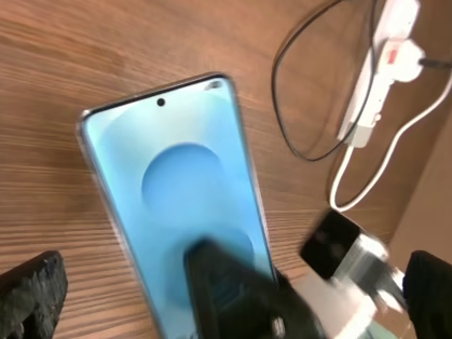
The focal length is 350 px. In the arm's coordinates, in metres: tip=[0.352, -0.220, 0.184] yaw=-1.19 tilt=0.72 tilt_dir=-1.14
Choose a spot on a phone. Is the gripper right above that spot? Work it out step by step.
Phone: at (164, 144)
Going straight down, the gripper lands at: (114, 164)
Offset right in the picture ≈ 0.022 m
Offset up in the picture ≈ 0.005 m
Picture right, in the arm's axes = (cos(yaw), sin(yaw)) = (cos(-1.19), sin(-1.19)) = (0.372, -0.928)
Picture up, in the arm's axes = (-sin(yaw), cos(yaw)) = (0.928, 0.372)
Move = offset right · picture right + offset up · picture up = 0.022 · (0.372, -0.928) + 0.005 · (0.928, 0.372) = (0.013, -0.019) m
New position = tip + move = (0.352, -0.220) + (0.013, -0.019) = (0.365, -0.239) m
Distance to move = √(0.013² + (-0.019)²) = 0.023 m
Lined up (within 0.02 m)? 0.023 ≥ 0.02, so no
